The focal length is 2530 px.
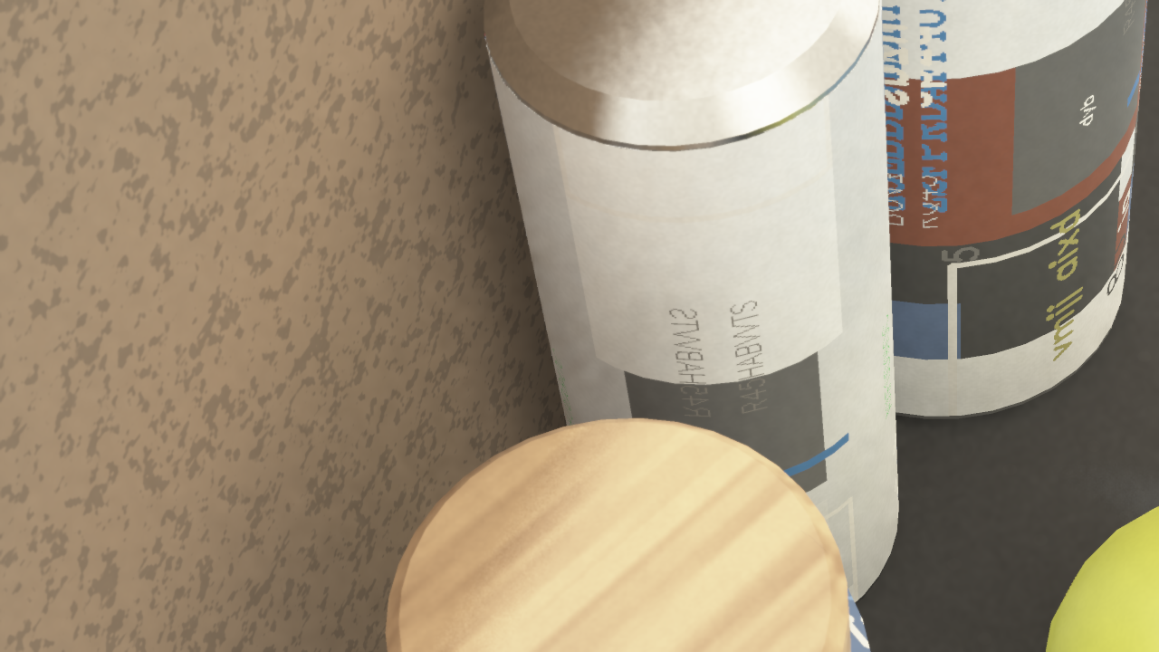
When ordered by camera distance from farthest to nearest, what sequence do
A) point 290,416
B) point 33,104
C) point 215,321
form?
point 290,416
point 215,321
point 33,104

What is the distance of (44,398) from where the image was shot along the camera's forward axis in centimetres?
28.5

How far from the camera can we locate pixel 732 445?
32.1 cm

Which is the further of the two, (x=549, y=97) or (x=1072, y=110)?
(x=1072, y=110)

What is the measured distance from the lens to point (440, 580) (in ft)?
1.029

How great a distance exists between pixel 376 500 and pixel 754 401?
5.8cm

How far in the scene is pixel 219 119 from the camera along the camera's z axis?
301 mm

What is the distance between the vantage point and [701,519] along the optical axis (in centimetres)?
31.5

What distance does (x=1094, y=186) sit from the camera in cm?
40.8

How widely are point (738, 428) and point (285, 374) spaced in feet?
0.235

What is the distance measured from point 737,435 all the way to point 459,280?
0.155 feet

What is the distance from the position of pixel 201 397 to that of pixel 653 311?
67mm

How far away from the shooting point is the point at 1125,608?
36.3 centimetres

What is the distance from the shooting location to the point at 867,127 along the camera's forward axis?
1.116ft

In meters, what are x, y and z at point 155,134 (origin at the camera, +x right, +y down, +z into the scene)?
(-0.048, -0.022, 0.289)

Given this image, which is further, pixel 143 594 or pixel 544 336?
pixel 544 336

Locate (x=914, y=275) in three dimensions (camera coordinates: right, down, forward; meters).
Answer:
(0.055, -0.008, 0.413)
